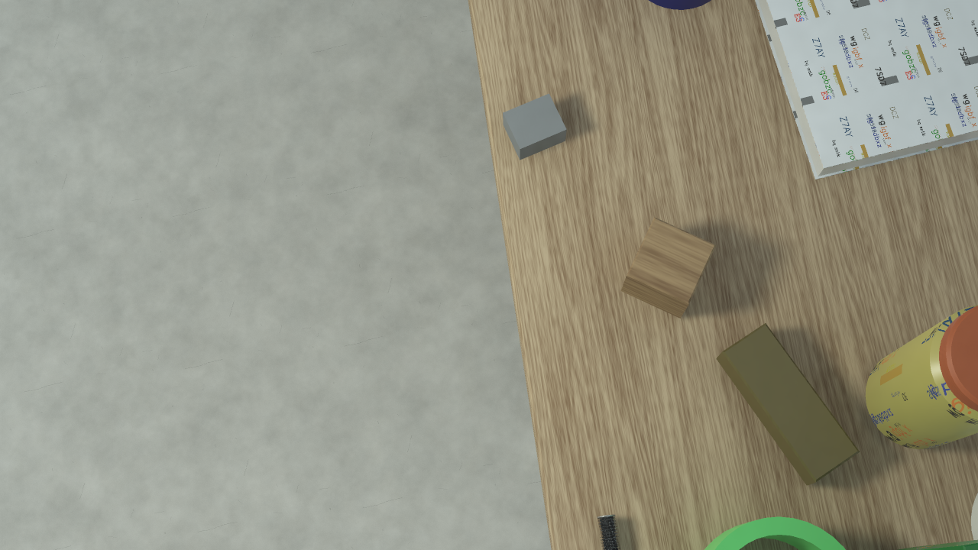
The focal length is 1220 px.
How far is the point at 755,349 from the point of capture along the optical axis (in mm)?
771

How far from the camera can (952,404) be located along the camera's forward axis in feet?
2.149

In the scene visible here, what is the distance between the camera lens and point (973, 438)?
0.780m

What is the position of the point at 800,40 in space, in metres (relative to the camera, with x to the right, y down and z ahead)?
(0.211, -0.159, 0.826)

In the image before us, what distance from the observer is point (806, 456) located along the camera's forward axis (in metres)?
0.754

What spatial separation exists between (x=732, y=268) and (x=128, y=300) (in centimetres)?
114.1

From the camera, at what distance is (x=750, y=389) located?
76.5 cm

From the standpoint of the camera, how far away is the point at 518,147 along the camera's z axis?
81.5 cm

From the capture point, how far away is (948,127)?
809 mm

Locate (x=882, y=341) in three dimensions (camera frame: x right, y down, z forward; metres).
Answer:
(0.258, 0.044, 0.797)

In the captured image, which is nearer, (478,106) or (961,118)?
(961,118)

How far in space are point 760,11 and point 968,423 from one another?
0.335 m

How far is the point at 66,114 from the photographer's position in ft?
5.919

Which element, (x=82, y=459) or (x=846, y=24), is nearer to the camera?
(x=846, y=24)

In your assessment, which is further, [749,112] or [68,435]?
[68,435]

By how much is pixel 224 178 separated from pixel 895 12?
1154mm

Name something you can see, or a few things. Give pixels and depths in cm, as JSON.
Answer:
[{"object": "block", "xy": [534, 126], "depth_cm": 81.6}]

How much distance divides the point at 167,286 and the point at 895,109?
1.182 meters
